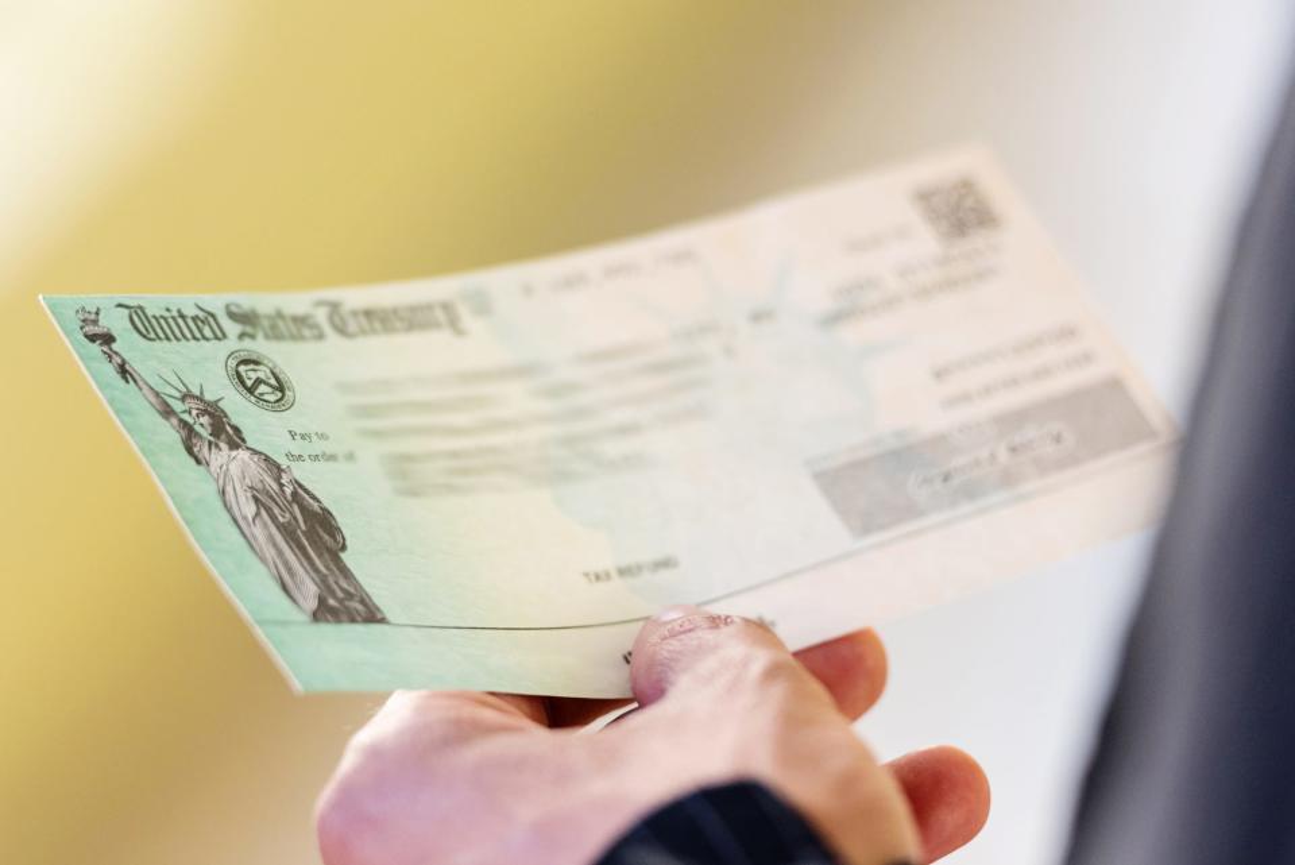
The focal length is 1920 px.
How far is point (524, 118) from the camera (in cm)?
43.0
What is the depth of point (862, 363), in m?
0.346
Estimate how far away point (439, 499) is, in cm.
29.8
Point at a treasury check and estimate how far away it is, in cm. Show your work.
Location: (642, 435)
Opposite edges: (157, 475), (1144, 386)
Apparent span = √((1144 − 157)² + (475 − 386)²) = 991 px
Real span ≈ 16.5 cm
Distance from the camera = focal length × real span / apparent span = 1920 × 16.5 / 991 = 32.0 cm
